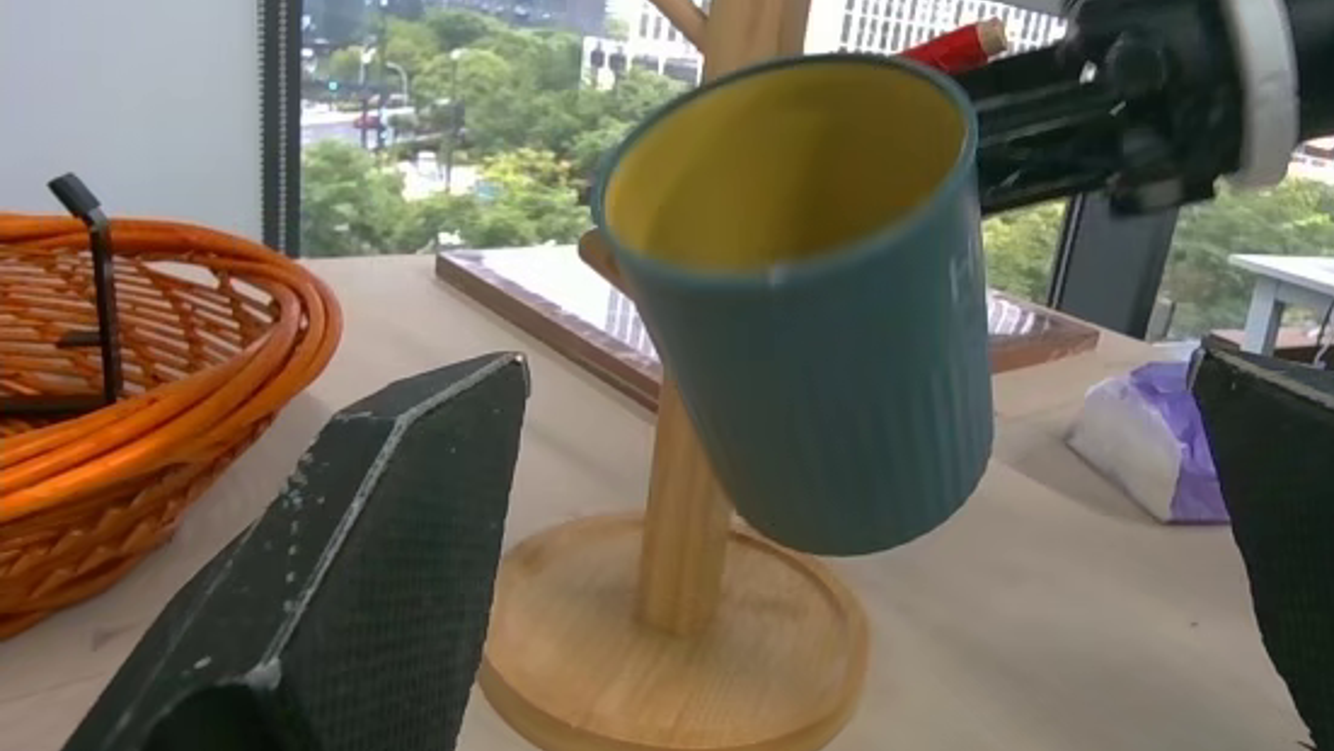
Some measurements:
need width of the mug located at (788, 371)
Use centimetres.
7.3 cm.
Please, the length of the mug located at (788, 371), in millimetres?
119 mm.
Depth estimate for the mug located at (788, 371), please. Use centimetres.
18.9 cm.
